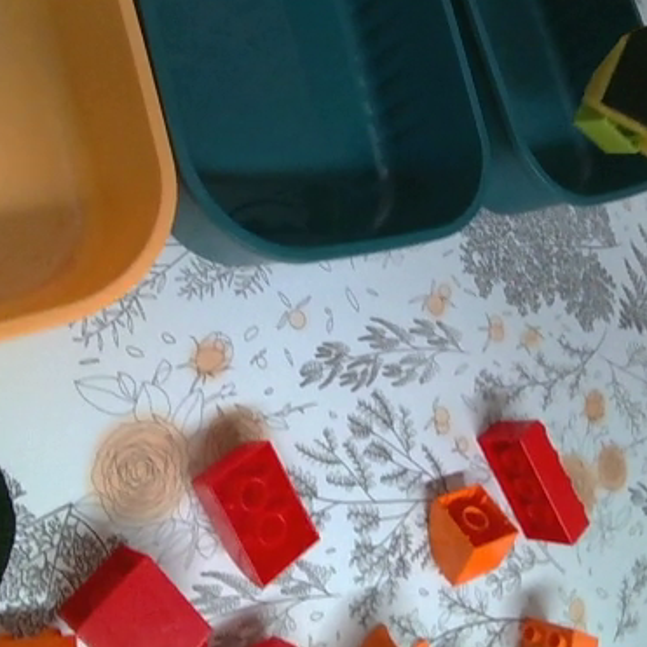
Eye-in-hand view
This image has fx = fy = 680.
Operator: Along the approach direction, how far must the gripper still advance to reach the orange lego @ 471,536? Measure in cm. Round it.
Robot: around 16 centimetres
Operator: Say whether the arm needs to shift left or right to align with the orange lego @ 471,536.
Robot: right
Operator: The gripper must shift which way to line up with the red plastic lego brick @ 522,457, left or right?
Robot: right
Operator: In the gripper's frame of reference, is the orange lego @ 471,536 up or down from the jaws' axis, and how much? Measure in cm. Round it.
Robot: 19 centimetres down
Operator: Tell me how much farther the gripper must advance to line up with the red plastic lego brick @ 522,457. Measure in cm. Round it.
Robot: around 20 centimetres
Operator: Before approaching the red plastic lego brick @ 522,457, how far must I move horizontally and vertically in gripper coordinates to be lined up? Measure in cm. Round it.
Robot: 10 centimetres to the right, then 18 centimetres down
